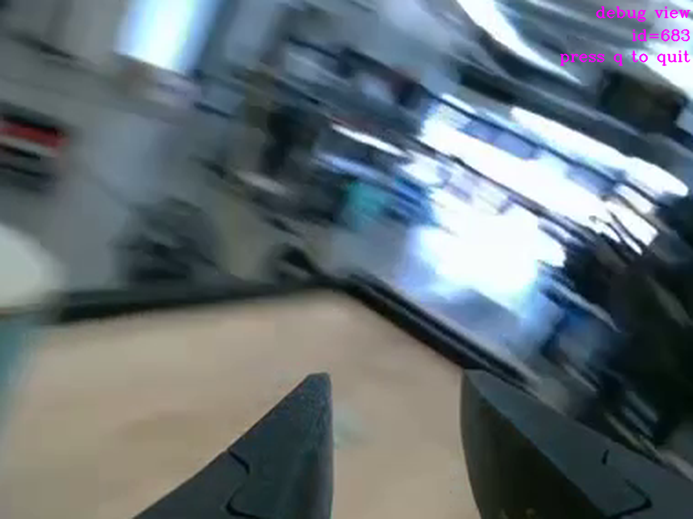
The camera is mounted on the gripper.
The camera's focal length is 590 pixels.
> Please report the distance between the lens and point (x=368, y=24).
About 4133 millimetres.
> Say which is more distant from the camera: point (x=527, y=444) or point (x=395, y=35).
Point (x=395, y=35).
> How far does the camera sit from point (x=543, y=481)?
About 71 millimetres.
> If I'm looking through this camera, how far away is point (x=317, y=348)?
About 635 millimetres.
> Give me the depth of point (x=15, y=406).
About 352 millimetres.
